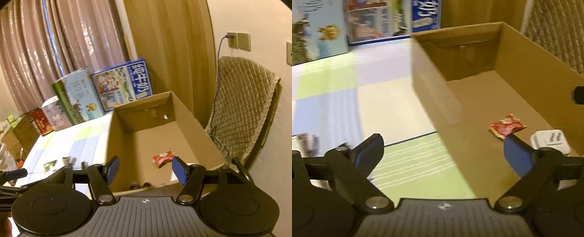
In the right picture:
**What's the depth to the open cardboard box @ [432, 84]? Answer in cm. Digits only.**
34.6

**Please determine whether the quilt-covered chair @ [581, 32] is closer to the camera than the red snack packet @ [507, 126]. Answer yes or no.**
No.

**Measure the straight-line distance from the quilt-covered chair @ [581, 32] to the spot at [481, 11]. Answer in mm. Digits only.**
397

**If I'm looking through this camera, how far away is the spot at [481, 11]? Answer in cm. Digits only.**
80.8

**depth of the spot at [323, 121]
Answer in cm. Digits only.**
40.5

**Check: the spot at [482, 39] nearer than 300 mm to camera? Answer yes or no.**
No.

